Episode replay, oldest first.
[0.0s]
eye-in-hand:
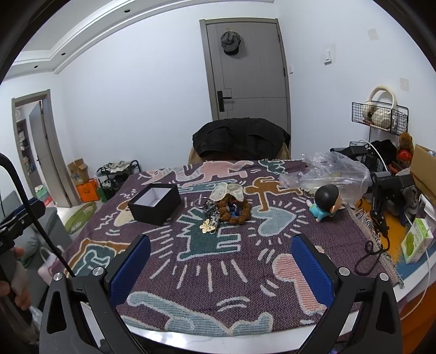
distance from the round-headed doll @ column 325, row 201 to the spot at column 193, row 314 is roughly 32.6 cm
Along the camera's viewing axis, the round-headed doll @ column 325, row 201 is 30.5 cm out.
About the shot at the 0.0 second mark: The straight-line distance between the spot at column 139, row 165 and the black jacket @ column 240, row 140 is 166.9 cm.
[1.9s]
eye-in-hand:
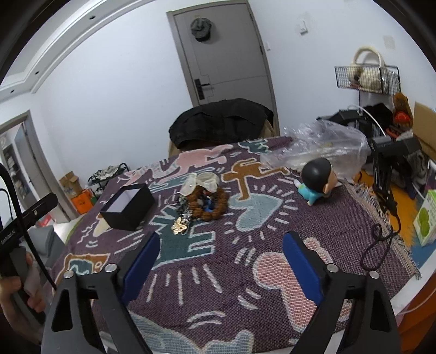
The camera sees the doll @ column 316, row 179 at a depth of 24.7 cm.
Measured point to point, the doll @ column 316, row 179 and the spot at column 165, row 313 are 31.2 cm apart.
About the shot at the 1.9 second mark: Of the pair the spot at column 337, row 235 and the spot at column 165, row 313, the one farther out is the spot at column 337, row 235.
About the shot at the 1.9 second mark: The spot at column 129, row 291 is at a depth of 6.0 cm.
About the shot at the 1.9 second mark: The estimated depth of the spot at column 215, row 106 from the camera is 76.2 cm.
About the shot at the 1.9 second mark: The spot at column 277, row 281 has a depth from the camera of 19.1 cm.
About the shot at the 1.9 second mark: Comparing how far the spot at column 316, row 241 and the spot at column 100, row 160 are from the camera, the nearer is the spot at column 316, row 241.
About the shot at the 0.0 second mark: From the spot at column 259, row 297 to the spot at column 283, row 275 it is 5.7 cm.
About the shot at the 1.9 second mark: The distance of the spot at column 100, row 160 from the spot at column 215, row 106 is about 189.7 cm.
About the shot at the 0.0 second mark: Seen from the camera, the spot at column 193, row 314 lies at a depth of 20.1 cm.
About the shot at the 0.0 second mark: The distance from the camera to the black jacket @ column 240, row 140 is 82.4 cm.
